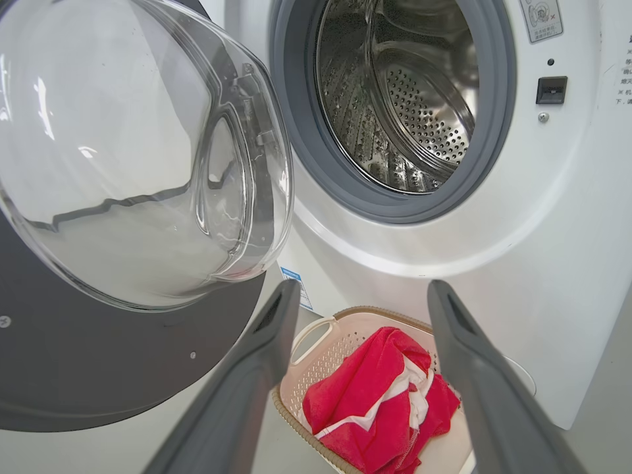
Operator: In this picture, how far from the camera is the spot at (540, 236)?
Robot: Around 30.1 cm.
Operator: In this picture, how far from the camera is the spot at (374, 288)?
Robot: Around 54.1 cm.
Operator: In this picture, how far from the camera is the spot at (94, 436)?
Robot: Around 63.6 cm.
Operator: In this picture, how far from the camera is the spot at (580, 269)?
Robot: Around 28.9 cm.
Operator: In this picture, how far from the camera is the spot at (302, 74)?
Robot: Around 48.0 cm.
